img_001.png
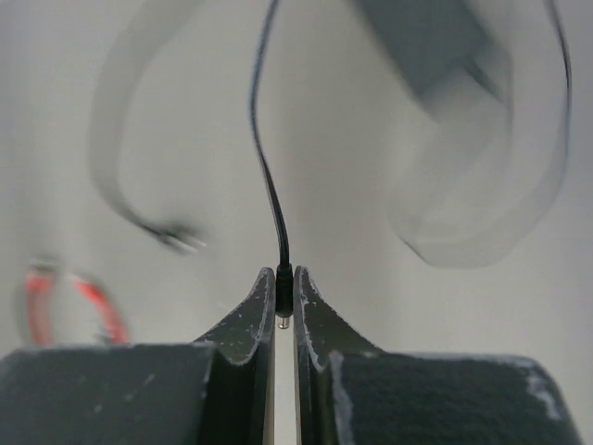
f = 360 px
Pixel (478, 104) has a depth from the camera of ten inches.
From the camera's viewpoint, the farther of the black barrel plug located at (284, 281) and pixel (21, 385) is the black barrel plug located at (284, 281).
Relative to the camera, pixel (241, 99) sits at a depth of fourteen inches.
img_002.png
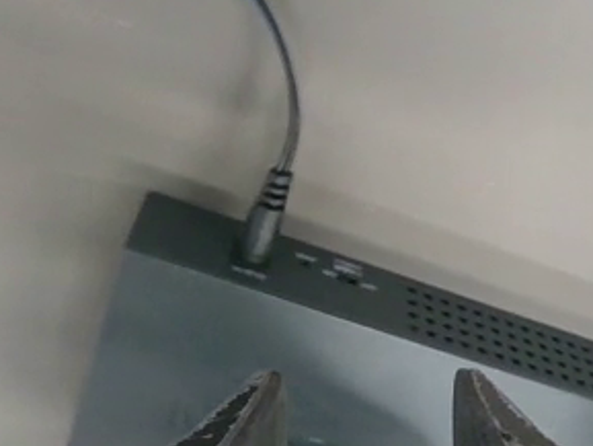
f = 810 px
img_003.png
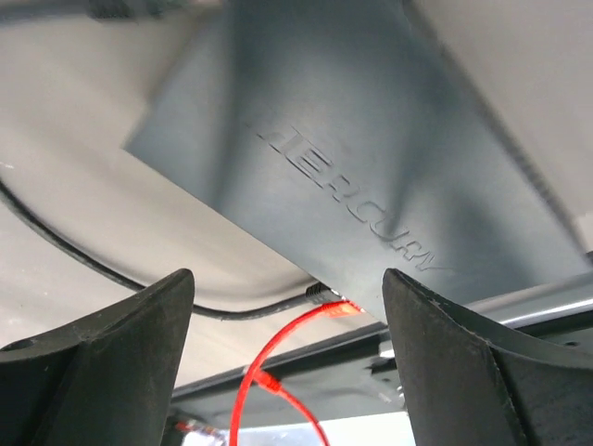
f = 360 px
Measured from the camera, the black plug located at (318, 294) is eight inches away.
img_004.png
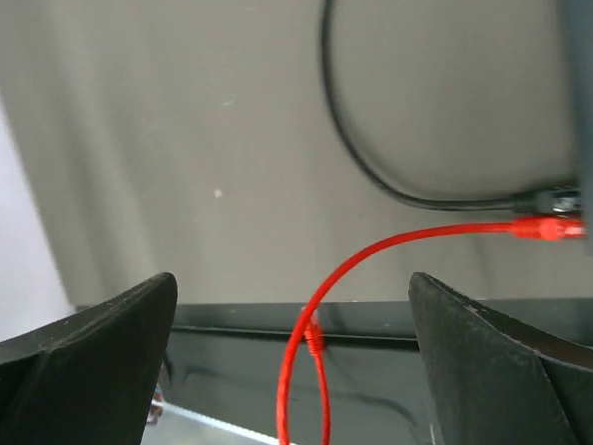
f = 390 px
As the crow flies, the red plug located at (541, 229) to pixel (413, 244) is three inches.
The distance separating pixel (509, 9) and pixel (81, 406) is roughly ten inches.
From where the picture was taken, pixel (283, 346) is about fifteen inches away.
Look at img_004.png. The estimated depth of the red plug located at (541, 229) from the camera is eight inches.
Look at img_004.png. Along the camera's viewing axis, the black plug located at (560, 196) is eight inches out.
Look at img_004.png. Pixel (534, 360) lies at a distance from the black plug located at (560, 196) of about seven inches.
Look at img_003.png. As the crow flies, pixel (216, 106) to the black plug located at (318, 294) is five inches.
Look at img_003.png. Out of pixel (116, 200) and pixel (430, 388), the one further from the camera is pixel (116, 200).
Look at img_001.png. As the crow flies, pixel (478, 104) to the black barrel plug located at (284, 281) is nine inches.
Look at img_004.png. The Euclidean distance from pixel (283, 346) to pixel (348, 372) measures three inches.
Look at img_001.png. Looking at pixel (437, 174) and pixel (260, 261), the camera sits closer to pixel (437, 174).
